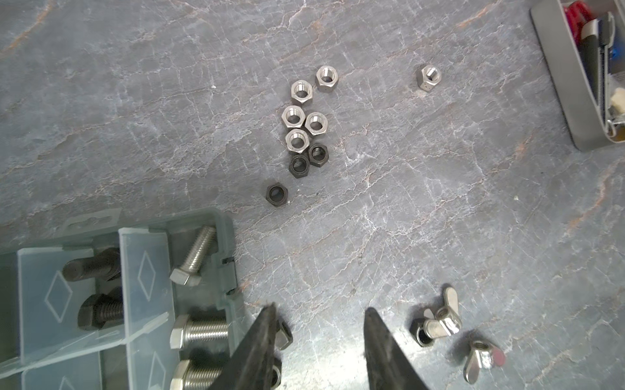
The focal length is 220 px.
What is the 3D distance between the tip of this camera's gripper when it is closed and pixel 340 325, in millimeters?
144

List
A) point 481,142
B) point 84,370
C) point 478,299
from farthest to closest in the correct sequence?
point 481,142
point 478,299
point 84,370

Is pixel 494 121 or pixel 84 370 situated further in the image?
pixel 494 121

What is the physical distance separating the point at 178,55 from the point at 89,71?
3.58 inches

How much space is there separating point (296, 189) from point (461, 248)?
190mm

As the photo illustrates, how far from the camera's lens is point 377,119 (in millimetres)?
254

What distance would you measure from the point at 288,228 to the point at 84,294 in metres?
0.181

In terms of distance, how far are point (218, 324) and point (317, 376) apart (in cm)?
10.3

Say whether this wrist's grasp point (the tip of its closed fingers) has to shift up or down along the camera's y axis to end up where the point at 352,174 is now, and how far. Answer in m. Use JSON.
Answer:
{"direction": "up", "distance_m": 0.069}

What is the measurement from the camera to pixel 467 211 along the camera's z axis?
0.247 metres

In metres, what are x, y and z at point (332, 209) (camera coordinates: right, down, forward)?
(0.014, 0.017, 0.233)

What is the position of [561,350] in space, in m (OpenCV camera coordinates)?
(0.259, 0.159, 0.233)

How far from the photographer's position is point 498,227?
0.813 ft

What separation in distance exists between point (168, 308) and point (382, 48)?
34.5cm

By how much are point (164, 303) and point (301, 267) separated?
0.403 feet

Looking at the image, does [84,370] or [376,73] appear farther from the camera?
[376,73]

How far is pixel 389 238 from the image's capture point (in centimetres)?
23.4

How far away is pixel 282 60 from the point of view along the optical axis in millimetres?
254

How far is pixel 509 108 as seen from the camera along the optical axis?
0.274m

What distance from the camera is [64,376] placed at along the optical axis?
6.38 inches

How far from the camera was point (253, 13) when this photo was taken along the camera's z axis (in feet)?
0.854

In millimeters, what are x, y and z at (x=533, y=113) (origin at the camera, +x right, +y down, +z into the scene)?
(269, -93, 276)

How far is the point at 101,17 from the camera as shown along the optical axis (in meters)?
0.242

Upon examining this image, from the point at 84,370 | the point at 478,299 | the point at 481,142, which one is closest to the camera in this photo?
the point at 84,370

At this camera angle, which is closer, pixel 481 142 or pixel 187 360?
pixel 187 360

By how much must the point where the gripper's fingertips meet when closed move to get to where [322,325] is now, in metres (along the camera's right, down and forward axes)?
(0.004, 0.072, 0.120)

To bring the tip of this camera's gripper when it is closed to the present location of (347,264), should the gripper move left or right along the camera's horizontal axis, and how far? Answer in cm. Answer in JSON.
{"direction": "right", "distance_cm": 2.9}
